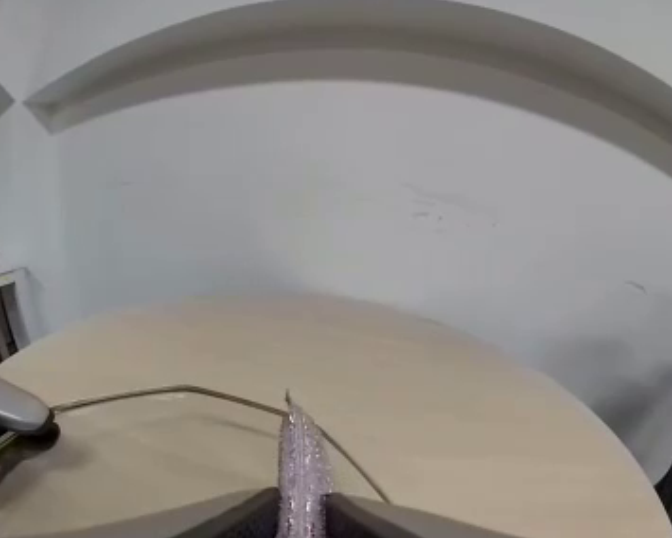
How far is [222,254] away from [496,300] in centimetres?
83.5

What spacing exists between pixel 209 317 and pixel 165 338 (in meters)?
0.124

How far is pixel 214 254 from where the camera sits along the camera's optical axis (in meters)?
0.906

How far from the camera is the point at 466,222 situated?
748 millimetres

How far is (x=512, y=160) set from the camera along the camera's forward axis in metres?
0.703

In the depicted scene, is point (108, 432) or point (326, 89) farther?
point (326, 89)

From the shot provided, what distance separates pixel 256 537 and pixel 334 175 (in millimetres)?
814

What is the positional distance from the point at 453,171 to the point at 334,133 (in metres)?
0.326

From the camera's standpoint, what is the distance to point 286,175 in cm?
82.7

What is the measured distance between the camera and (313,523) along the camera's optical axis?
0.252ft

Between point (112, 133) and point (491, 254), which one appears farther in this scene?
point (112, 133)

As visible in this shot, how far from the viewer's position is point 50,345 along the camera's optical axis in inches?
14.10

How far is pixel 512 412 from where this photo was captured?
1.198 feet

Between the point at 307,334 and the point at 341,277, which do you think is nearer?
the point at 307,334

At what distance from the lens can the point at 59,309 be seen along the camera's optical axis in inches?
44.86

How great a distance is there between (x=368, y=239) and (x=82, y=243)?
1.238 meters

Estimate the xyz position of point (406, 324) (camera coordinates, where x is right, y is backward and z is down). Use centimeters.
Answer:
(17.1, -67.8, 13.0)

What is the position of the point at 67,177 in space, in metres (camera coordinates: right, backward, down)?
(-1.181, -1.008, -0.496)

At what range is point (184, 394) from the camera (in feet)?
0.986

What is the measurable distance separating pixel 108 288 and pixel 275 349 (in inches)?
41.63

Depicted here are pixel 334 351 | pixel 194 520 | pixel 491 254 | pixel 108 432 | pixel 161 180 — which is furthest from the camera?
pixel 161 180

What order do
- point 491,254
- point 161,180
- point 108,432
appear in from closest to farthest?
point 108,432, point 491,254, point 161,180

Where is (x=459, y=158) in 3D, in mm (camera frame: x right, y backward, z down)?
(315, -732, -294)
